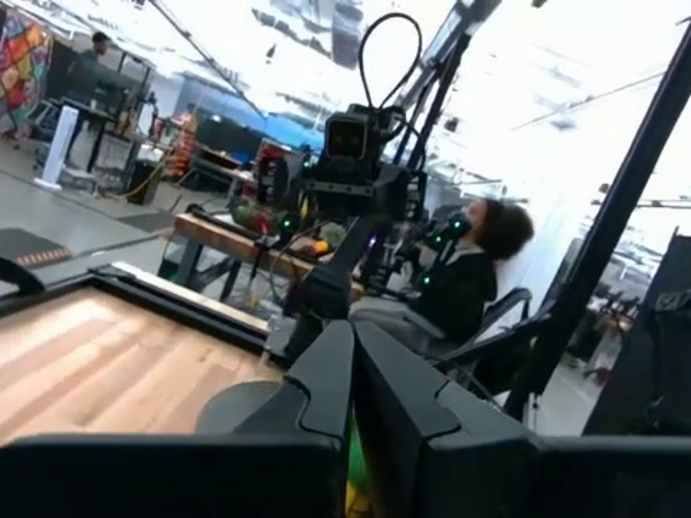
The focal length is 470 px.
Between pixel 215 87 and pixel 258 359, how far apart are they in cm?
516.4

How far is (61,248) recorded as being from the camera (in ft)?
10.95

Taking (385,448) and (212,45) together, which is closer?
(385,448)

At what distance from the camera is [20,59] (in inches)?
191.27

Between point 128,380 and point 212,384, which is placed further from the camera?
point 212,384

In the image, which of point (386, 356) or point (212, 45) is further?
point (212, 45)

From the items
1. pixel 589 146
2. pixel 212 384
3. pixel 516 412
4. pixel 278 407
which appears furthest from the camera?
pixel 589 146

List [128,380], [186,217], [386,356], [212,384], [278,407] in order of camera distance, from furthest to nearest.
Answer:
[186,217] → [212,384] → [128,380] → [386,356] → [278,407]

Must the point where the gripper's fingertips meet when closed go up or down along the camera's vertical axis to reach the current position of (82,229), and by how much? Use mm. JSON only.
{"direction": "up", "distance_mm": 284}

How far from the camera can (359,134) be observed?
54.1cm

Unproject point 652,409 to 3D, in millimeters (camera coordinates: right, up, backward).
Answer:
(516, -254, -809)

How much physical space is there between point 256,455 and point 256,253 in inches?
69.98

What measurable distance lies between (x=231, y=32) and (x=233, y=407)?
5443mm

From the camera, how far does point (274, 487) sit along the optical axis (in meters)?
0.04

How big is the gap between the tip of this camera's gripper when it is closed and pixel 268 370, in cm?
63.8

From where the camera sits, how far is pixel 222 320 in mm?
803

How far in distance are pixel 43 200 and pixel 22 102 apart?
4.672 ft

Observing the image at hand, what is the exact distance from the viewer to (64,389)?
1.503 feet

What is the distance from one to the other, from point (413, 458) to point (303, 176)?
495 mm

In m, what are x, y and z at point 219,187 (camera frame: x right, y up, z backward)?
(-1.522, 0.855, -5.530)

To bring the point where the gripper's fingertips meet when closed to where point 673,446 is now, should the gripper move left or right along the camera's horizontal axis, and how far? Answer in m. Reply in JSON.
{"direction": "right", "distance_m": 0.022}

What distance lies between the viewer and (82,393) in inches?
18.37

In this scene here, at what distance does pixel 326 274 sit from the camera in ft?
2.44

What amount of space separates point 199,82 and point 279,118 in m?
1.00

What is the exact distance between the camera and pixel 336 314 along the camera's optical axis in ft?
2.46

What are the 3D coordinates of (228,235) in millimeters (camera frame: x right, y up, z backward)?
(-458, 92, -1789)

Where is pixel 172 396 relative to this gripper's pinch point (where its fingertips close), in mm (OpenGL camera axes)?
(-208, -142, -426)
